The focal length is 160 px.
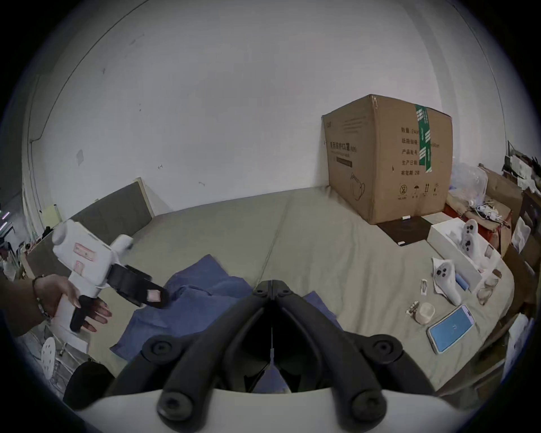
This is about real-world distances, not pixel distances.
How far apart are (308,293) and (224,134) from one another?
104.2 cm

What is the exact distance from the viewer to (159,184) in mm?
1109

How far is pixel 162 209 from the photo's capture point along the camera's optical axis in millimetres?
1208

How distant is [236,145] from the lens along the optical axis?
1.000 metres

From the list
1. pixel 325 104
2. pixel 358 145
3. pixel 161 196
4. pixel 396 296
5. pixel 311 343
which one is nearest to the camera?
pixel 311 343

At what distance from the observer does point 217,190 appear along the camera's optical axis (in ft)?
3.739

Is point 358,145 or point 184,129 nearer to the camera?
point 358,145

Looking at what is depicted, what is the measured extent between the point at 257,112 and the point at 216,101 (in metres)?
0.302

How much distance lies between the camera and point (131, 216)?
0.925 metres

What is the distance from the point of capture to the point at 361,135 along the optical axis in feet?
1.683

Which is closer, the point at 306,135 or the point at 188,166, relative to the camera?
the point at 306,135

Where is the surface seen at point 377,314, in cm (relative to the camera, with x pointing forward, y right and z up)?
(25.5, 23.2, -21.2)

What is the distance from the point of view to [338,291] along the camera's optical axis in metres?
0.339

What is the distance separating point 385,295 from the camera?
0.939 feet

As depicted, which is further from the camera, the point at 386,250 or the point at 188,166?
the point at 188,166

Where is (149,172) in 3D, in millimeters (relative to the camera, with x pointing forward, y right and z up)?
(1063, -1019, 369)

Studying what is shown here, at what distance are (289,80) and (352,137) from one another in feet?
2.042

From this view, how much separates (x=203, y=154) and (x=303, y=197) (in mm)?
752

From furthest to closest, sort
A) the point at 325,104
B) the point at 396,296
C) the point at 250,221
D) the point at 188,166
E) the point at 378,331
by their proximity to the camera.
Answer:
the point at 188,166
the point at 325,104
the point at 250,221
the point at 396,296
the point at 378,331

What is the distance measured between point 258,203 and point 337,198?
46.5 cm

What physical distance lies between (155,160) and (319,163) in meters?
1.269

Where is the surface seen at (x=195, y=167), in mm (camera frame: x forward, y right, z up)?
(1059, -552, 367)

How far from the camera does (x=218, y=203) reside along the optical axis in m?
1.132
